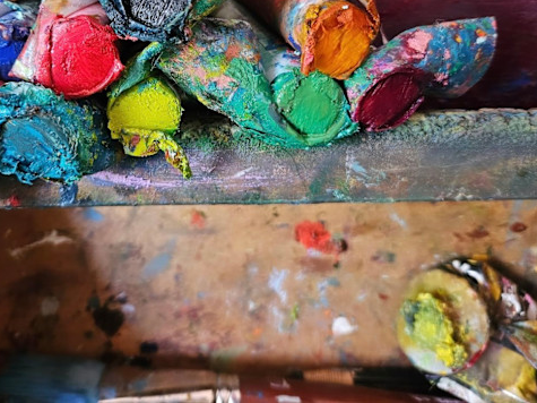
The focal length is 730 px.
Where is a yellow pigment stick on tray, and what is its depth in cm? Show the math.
Position in the image: (148, 121)
Edge pixels: (129, 88), (184, 177)
Apparent span = √((184 - 129)² + (177 - 88)²) = 105 px
Actual span ≈ 3.1 cm
Distance from the camera = focal length · actual span / apparent span = 730 · 3.1 / 105 = 21.6 cm
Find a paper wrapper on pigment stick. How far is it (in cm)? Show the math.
Position in the image: (419, 70)
Edge pixels: (351, 108), (495, 29)
Apparent span = √((495 - 351)² + (108 - 29)²) = 164 px
Actual span ≈ 4.9 cm
Distance from the camera = focal length · actual span / apparent span = 730 · 4.9 / 164 = 21.8 cm
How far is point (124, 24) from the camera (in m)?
0.190
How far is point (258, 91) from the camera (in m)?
0.210
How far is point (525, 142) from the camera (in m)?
0.230
